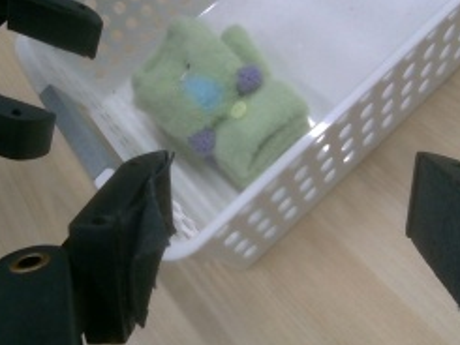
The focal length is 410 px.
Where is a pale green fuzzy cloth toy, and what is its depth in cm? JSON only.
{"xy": [231, 115], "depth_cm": 24.5}
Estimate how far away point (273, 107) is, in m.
0.236
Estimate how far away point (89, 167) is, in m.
0.200
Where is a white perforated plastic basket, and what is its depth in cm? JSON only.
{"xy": [368, 4], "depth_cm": 29.3}
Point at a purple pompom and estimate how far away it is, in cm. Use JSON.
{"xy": [248, 74], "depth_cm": 24.1}
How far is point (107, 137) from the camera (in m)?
0.239
